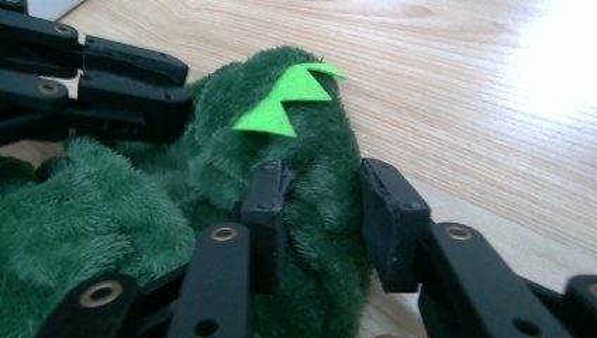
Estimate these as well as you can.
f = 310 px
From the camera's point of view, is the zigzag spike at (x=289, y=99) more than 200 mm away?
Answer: no
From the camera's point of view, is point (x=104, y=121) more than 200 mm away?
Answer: no
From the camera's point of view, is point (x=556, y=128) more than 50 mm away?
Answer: yes
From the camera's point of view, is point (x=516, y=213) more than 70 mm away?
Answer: yes
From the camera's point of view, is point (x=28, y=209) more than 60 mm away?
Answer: yes
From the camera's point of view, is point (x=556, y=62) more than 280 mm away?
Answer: no
